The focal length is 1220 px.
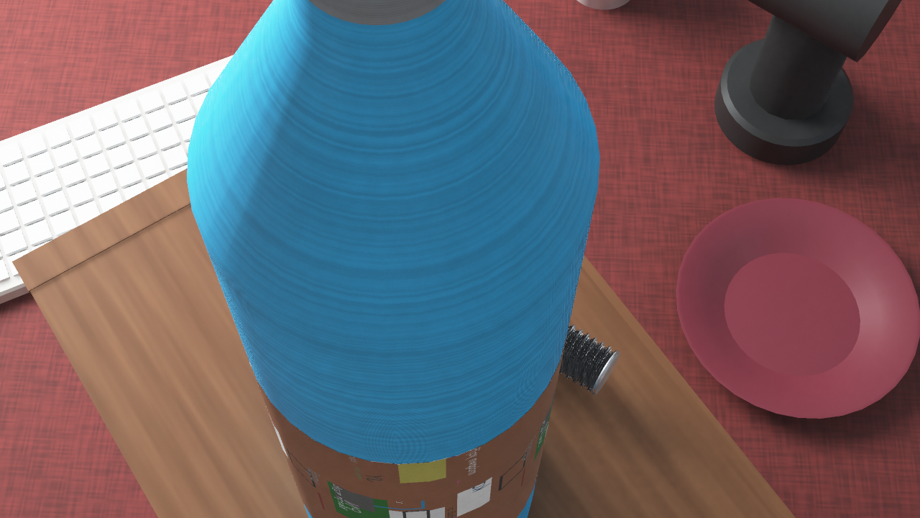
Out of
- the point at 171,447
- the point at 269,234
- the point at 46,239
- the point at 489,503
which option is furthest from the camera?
the point at 46,239

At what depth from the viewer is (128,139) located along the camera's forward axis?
0.951m

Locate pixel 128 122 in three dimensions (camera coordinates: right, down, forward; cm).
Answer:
(-25.9, -10.6, 95.5)

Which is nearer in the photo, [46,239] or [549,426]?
[549,426]

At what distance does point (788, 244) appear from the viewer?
92.1 centimetres

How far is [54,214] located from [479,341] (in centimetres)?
73.9

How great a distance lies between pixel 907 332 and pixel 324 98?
0.752 metres

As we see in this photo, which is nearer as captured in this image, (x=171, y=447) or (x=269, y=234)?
(x=269, y=234)

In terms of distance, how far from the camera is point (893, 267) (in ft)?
2.952

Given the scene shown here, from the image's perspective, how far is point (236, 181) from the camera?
237 millimetres

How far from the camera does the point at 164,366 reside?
48.8 centimetres

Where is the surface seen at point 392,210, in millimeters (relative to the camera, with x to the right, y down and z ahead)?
(-12, -9, 224)

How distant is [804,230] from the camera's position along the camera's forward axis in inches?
36.26

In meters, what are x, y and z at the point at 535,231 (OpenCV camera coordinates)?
(0.015, -0.005, 0.240)

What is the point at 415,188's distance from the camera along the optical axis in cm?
22.2

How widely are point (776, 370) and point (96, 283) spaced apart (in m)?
0.535

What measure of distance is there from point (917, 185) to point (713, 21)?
215mm

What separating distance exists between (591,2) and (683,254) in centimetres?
24.0

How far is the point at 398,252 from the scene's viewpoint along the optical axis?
0.229 meters

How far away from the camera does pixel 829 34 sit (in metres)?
0.824

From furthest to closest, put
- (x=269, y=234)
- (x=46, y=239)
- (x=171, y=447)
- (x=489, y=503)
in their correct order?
(x=46, y=239) → (x=171, y=447) → (x=489, y=503) → (x=269, y=234)

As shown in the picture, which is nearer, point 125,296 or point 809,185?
point 125,296

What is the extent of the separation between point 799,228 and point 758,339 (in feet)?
0.316
